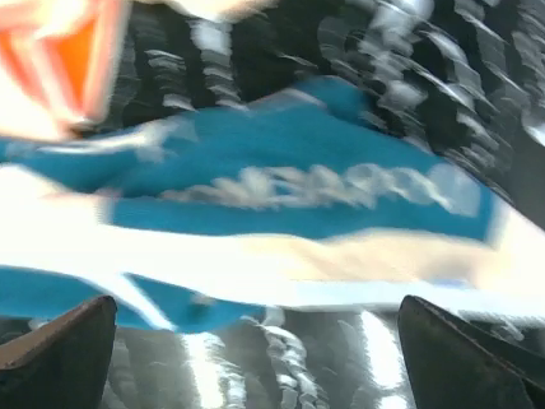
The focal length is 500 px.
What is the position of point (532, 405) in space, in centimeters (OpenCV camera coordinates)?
(4.1, 3.1, 7.6)

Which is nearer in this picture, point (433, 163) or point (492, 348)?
point (492, 348)

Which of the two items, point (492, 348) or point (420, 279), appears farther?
point (420, 279)

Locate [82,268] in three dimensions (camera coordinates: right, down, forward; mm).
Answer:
(-138, 46, 354)

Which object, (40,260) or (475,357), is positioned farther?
(40,260)

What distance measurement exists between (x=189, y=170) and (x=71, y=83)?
0.12 meters

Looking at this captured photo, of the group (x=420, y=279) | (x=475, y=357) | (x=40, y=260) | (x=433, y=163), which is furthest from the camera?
(x=40, y=260)

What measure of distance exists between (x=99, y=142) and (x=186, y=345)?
16.1cm

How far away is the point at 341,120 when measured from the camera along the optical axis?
0.987 ft

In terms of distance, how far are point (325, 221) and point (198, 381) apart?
0.17 m

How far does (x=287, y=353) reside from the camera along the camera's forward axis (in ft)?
1.19

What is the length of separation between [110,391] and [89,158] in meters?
0.18

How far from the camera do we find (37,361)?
0.10m

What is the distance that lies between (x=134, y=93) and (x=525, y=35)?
0.860 feet

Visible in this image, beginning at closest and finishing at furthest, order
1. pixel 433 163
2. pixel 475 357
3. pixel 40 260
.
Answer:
pixel 475 357 → pixel 433 163 → pixel 40 260

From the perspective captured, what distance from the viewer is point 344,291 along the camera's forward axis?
33.2 cm

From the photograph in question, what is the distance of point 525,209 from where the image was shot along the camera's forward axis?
13.05 inches

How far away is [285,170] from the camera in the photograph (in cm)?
30.6

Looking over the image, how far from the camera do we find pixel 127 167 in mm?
336

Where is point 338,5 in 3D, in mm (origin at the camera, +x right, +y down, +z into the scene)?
(43, -130, 338)

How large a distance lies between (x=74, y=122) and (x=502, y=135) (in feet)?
0.97

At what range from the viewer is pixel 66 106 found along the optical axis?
1.184ft

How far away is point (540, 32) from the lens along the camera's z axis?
0.32 m
